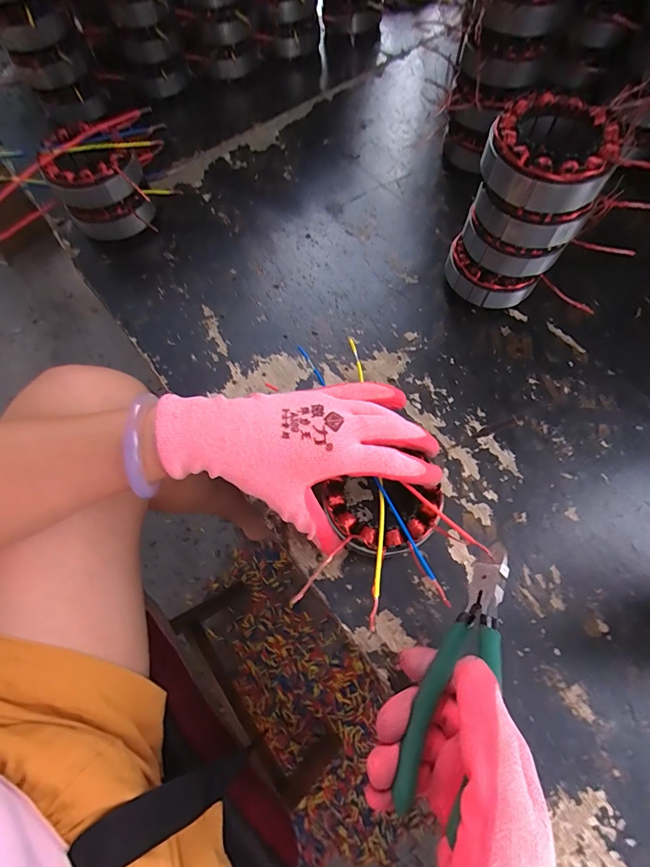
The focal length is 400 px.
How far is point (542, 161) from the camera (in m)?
0.271
